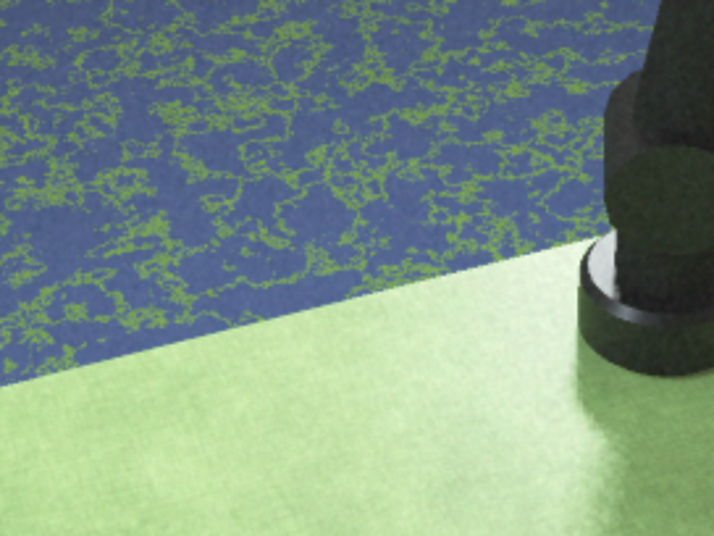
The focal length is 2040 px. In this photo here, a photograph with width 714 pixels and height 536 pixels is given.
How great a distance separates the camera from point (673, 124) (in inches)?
32.44

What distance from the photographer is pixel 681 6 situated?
797mm

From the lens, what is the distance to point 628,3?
9.439ft

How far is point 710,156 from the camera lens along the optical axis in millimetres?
820

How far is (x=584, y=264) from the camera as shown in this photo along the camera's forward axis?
35.45 inches

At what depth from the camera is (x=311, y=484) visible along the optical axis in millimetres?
846
